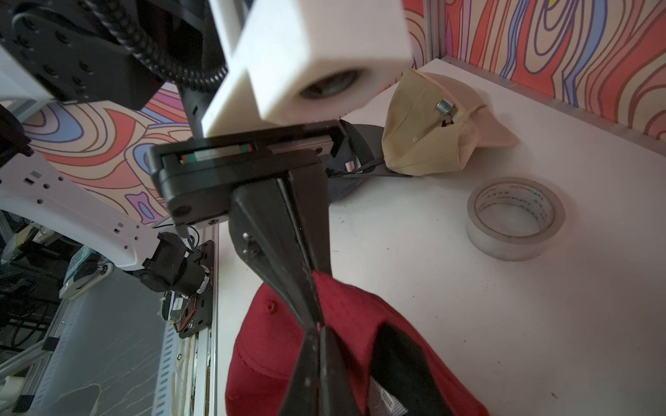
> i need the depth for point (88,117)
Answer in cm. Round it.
Point (88,117) lies at roughly 53 cm from the camera.
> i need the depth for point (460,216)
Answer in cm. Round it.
Point (460,216) lies at roughly 37 cm from the camera.
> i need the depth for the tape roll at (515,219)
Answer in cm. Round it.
The tape roll at (515,219) lies at roughly 34 cm from the camera.
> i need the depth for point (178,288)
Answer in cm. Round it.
Point (178,288) lies at roughly 46 cm from the camera.
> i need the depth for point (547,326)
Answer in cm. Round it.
Point (547,326) lies at roughly 26 cm from the camera.
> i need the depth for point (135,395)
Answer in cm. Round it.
Point (135,395) lies at roughly 42 cm from the camera.
